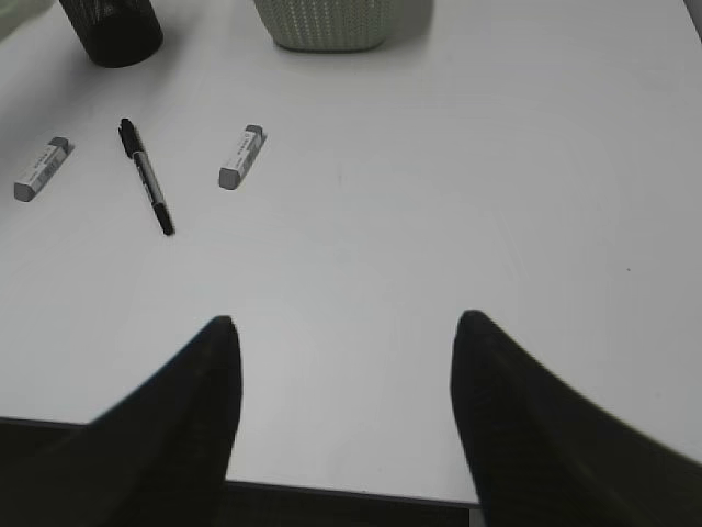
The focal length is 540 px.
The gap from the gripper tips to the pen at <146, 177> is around 370mm.
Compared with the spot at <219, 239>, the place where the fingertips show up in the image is lower.
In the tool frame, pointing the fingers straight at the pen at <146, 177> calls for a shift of 158mm to the left and 60mm down.
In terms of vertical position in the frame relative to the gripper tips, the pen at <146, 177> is further up.
